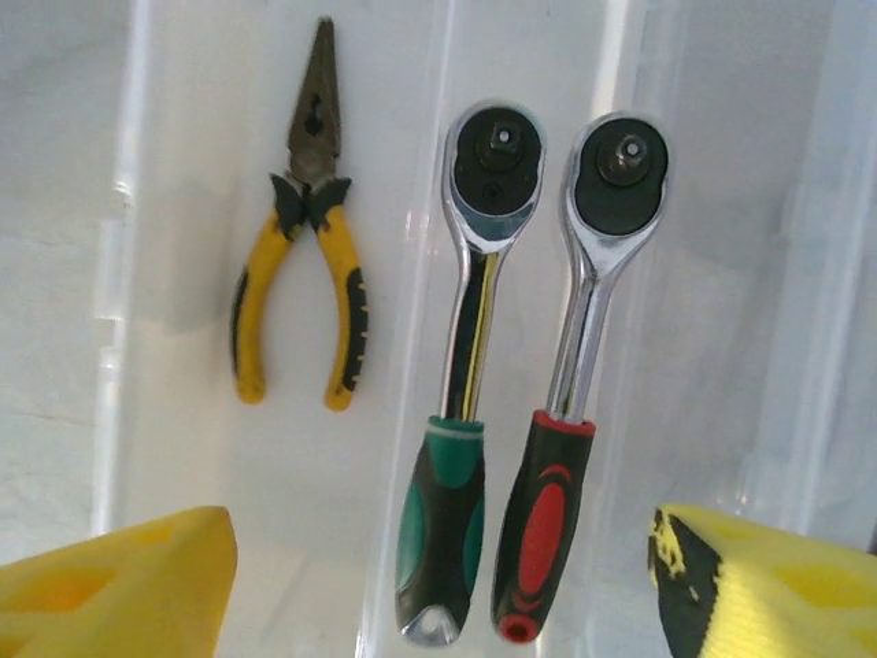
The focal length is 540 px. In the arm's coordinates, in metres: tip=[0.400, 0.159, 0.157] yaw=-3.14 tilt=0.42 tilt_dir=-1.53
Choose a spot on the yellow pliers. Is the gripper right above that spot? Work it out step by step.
Yellow pliers: pixel (309, 195)
Spot straight below the gripper: (443, 450)
Error right in the picture ≈ -0.055 m
Error up in the picture ≈ 0.086 m
Picture right, in the arm's axes = (cos(yaw), sin(yaw)) = (cos(-3.14), sin(-3.14)) = (-1.000, -0.002)
Picture up, in the arm's axes = (-sin(yaw), cos(yaw)) = (0.002, -1.000)
Move = error right × picture right + error up × picture up = -0.055 × (-1.000, -0.002) + 0.086 × (0.002, -1.000) = (0.055, -0.086) m
Target = tip + move = (0.400, 0.159) + (0.055, -0.086) = (0.455, 0.073) m
Length of the move = √(0.055² + (-0.086)²) = 0.102 m
Lined up (within 0.02 m)? 0.102 ≥ 0.02, so no
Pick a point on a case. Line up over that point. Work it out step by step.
Case: pixel (735, 380)
Spot straight below the gripper: (443, 450)
Error right in the picture ≈ 0.124 m
Error up in the picture ≈ 0.007 m
Picture right, in the arm's axes = (cos(yaw), sin(yaw)) = (cos(-3.14), sin(-3.14)) = (-1.000, -0.002)
Picture up, in the arm's axes = (-sin(yaw), cos(yaw)) = (0.002, -1.000)
Move = error right × picture right + error up × picture up = 0.124 × (-1.000, -0.002) + 0.007 × (0.002, -1.000) = (-0.124, -0.007) m
Target = tip + move = (0.400, 0.159) + (-0.124, -0.007) = (0.276, 0.152) m
Length of the move = √((-0.124)² + (-0.007)²) = 0.124 m
Already lined up (within 0.02 m)? 0.124 ≥ 0.02, so no
